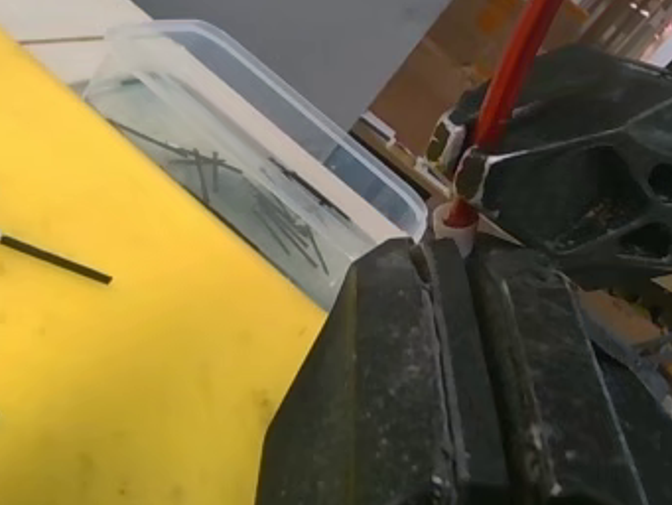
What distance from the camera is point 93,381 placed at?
0.923 feet

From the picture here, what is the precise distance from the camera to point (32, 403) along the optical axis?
0.847ft

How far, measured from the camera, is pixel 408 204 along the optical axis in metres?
0.528

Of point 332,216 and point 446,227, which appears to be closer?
point 446,227

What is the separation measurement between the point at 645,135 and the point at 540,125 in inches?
0.50

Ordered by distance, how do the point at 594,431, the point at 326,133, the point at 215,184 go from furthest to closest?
the point at 326,133
the point at 215,184
the point at 594,431

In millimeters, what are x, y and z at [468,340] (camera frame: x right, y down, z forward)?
(12, 8, 70)

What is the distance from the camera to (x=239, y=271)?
39.9 cm

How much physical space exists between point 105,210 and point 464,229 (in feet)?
0.987

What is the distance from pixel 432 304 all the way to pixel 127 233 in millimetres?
305

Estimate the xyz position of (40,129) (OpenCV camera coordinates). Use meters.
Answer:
(-0.143, -0.059, 0.383)

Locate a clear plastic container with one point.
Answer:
(239, 129)

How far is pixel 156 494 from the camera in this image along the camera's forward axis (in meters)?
0.261

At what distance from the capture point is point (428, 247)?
8.0 centimetres

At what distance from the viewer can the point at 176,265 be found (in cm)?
36.6

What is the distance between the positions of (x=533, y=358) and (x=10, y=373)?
0.765 ft

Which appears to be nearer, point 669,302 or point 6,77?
point 669,302

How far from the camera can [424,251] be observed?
0.264 feet
